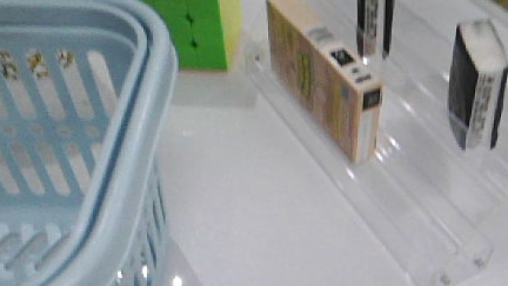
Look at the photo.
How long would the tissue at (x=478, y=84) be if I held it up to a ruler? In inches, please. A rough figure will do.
3 in
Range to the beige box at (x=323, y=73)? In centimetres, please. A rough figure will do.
47 cm
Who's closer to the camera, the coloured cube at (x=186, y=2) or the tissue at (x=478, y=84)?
The tissue
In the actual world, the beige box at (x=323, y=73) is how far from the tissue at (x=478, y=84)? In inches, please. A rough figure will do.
6 in
